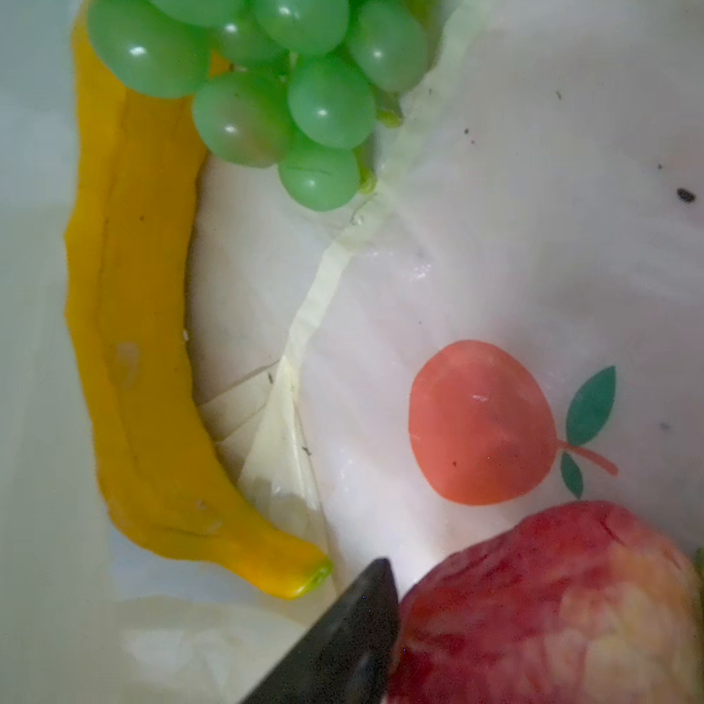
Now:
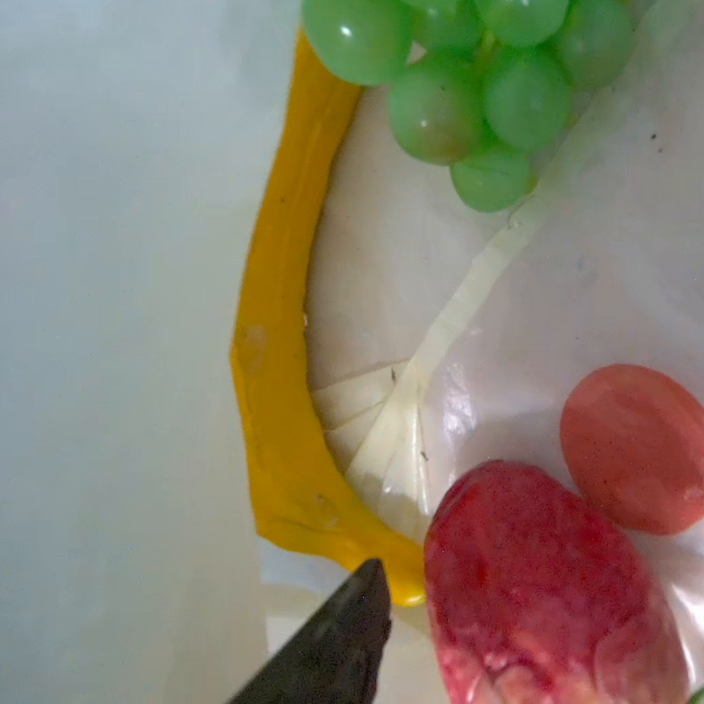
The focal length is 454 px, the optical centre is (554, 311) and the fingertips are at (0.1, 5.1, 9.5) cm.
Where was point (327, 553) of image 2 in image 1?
[212, 557]
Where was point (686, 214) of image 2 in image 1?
[499, 198]
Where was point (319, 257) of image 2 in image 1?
[195, 273]
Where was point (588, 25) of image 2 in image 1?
[375, 34]
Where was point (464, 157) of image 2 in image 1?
[282, 159]
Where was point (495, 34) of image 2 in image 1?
[287, 46]
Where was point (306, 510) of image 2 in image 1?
[188, 517]
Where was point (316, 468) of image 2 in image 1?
[201, 477]
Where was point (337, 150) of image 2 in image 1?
[201, 169]
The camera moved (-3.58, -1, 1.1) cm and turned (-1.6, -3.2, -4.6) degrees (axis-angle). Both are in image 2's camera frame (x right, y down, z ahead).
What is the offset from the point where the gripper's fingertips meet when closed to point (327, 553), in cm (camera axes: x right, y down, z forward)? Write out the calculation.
In image 1: (212, 557)
Lens distortion: small
Without the rotation = (212, 557) rotated by (1.6, 3.2, 4.6) degrees = (238, 506)
Shift in x = 238 − 327 = -89 px
Pixels from centre = 238 − 554 = -316 px
Depth = (focal length × move right − pixels from centre × move ahead) / shift = (454 × (-3.58) − (-316) × 1.1) / (-89) = (-1625.32 − (-347.6)) / (-89) = -1277.72 / (-89) = 14.4 cm
Right of the camera ≈ -7.2 cm
Down from the camera ≈ 7.2 cm
From the fingertips = (right, down, depth) − fingertips = (-7.2, 7.2, 14.4) − (0.1, 5.1, 9.5) = (-7.3, 2.1, 4.9) cm
Between the fingers? no
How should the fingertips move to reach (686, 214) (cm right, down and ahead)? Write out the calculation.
In image 1: (499, 198)
Lens distortion: small
Without the rotation = (499, 198) rotated by (1.6, 3.2, 4.6) degrees = (534, 182)
Shift in x = 534 − 686 = -152 px
Pixels from centre = 534 − 554 = -20 px
Depth = (focal length × move right − pixels from centre × move ahead) / shift = (454 × (-3.58) − (-20) × 1.1) / (-152) = (-1625.32 − (-22)) / (-152) = -1603.32 / (-152) = 10.5 cm
Right of the camera ≈ 3.1 cm
Down from the camera ≈ -2.1 cm
From the fingertips = (right, down, depth) − fingertips = (3.1, -2.1, 10.5) − (0.1, 5.1, 9.5) = (3.0, -7.2, 1.0) cm
Between the fingers? no
